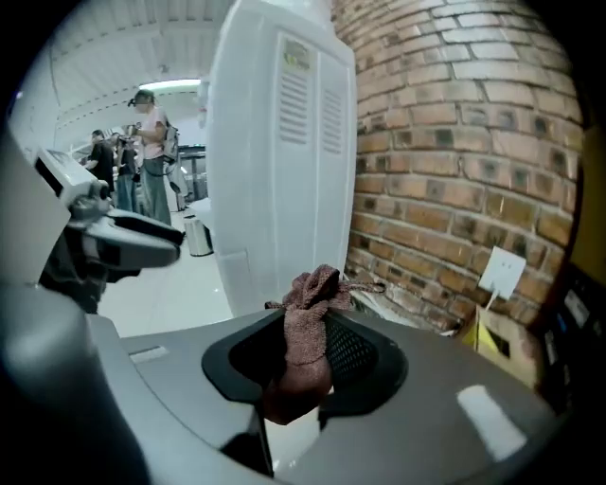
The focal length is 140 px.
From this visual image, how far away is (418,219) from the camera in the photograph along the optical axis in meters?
0.302

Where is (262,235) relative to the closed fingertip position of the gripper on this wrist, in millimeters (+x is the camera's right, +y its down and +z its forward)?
(-55, -56, 97)

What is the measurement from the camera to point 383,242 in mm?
400

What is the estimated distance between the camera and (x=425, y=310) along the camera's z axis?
0.301m

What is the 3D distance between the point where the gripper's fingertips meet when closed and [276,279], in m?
0.145

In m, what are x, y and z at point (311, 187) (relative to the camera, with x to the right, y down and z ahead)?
(0.012, -0.085, 0.232)

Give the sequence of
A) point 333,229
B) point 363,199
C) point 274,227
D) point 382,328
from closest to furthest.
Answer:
1. point 382,328
2. point 274,227
3. point 333,229
4. point 363,199

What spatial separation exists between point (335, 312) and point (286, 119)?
0.789ft

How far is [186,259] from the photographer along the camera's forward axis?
3.023 feet

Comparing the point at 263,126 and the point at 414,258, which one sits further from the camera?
the point at 414,258

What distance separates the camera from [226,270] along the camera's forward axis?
0.185 metres

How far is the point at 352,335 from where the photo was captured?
6.9 cm

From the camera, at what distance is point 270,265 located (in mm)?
226

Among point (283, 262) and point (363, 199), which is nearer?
point (283, 262)

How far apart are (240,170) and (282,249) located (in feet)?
0.438

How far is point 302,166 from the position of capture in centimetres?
21.0

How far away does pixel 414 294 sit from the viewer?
330mm

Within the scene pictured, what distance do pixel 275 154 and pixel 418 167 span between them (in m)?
0.339

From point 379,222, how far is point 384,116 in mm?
315

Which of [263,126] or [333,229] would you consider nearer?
[263,126]

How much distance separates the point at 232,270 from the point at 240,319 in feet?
0.420

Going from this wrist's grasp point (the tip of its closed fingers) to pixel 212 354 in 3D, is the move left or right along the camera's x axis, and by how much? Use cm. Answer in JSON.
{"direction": "left", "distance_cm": 3.0}

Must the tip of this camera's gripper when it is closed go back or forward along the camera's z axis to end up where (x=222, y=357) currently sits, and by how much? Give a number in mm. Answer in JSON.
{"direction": "back", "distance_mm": 66}

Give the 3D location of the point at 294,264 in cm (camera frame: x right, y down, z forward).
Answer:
(-2.0, 5.0, 25.7)

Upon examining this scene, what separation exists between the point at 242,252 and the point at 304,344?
14.7cm

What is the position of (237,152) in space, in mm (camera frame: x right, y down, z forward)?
(-82, -104, 149)

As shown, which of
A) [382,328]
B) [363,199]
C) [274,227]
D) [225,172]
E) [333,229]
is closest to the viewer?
[382,328]
